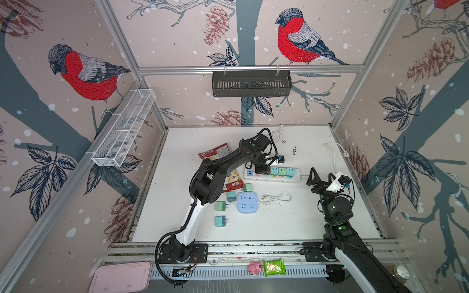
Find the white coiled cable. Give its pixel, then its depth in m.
(283, 196), 0.908 m
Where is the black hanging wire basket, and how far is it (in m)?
(225, 83), 0.956 m
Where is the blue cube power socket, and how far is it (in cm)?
(247, 203), 86.4 cm
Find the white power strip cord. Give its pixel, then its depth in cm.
(346, 154), 110.5 cm
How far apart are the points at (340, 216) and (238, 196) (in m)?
0.446
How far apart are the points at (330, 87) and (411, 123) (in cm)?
47.2
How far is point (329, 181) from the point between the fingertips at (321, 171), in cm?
6.4
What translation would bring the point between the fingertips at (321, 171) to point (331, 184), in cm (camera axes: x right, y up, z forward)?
-0.5, -3.5, -10.1
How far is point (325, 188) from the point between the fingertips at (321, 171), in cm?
10.8
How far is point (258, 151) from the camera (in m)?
0.737
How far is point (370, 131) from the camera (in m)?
0.895
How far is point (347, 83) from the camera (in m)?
1.028
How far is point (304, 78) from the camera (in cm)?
101.8
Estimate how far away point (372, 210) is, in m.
0.915
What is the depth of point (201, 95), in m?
1.091
